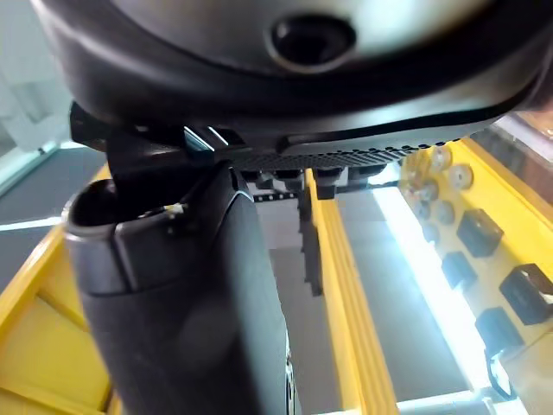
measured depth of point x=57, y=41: 4.6 centimetres
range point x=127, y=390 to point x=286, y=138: 7.2 centimetres
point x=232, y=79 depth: 5.0 centimetres
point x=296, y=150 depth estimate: 7.3 centimetres
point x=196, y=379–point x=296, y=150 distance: 6.3 centimetres
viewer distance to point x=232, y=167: 8.3 centimetres
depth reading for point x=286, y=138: 6.3 centimetres
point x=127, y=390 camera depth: 6.3 centimetres
